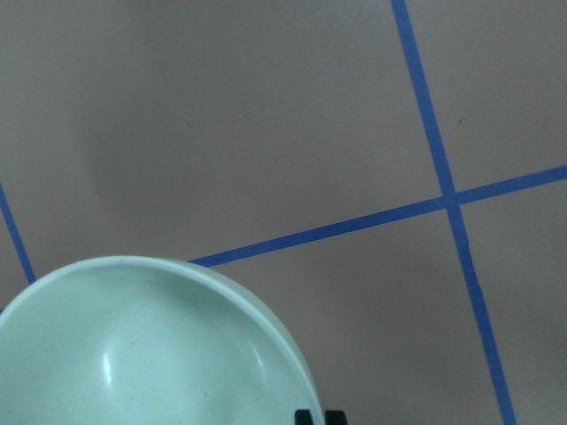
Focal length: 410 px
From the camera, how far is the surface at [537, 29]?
Its depth is about 28.1 centimeters.

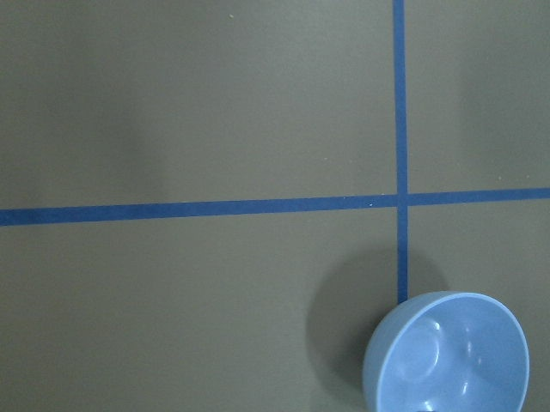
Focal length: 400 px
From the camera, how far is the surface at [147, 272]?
Its depth is about 26.6 centimeters.

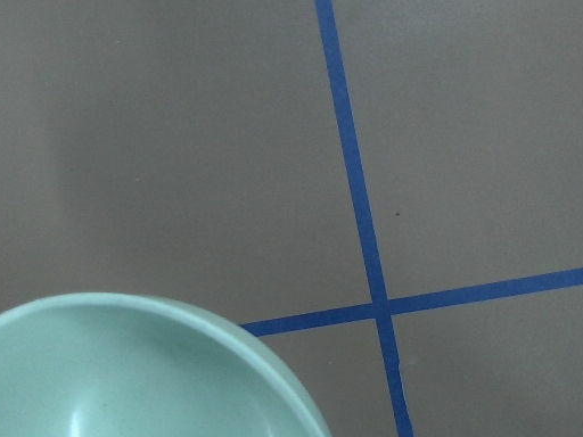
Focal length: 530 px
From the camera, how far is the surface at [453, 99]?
Its depth is about 31.7 centimeters.

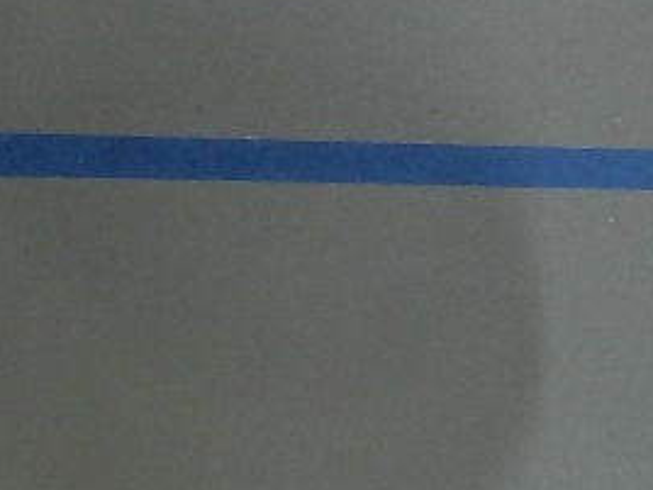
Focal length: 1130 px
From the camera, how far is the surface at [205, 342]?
Its depth is about 27.0 centimeters.

